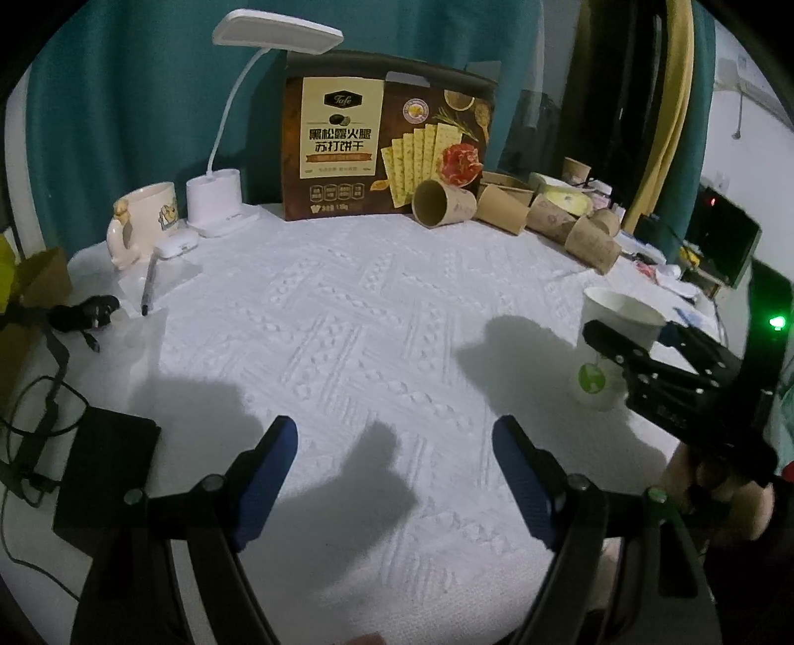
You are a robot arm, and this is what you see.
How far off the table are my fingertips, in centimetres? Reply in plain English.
The fingertips are 5.5 centimeters off the table.
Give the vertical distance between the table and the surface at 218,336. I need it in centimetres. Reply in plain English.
Measured up from the table, the surface at 218,336 is at 0.0 centimeters.
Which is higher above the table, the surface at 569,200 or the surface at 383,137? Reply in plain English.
The one that's higher is the surface at 383,137.
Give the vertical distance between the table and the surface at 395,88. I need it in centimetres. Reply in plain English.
Relative to the table, the height of the surface at 395,88 is 20.3 centimeters.
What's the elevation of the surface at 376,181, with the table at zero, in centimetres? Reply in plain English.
Relative to the table, the height of the surface at 376,181 is 5.5 centimeters.
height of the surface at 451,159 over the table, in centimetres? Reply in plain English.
Relative to the table, the height of the surface at 451,159 is 9.9 centimeters.
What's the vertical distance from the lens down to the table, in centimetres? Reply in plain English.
The camera is 16.8 centimeters above the table.
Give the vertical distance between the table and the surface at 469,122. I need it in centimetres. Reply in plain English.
Measured up from the table, the surface at 469,122 is at 16.9 centimeters.
